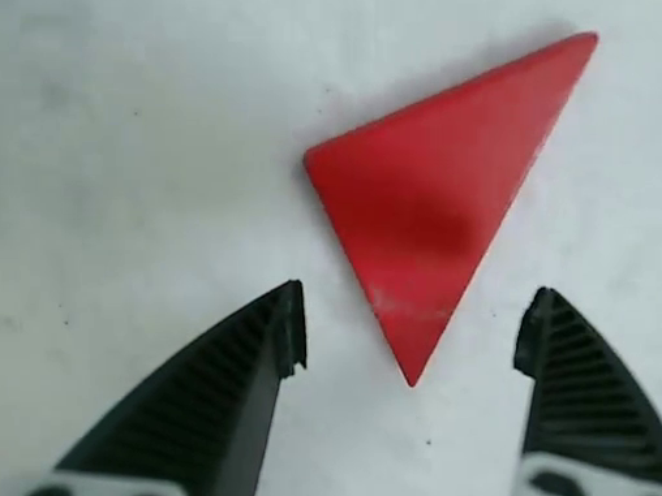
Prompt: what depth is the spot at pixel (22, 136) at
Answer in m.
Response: 0.144 m

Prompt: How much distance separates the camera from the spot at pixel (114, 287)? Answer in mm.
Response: 159 mm

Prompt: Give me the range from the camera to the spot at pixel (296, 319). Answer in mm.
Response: 125 mm

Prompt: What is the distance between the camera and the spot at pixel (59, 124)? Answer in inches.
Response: 5.6 in

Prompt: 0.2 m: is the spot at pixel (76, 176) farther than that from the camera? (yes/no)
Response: No

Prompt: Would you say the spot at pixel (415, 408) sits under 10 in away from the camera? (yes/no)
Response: Yes

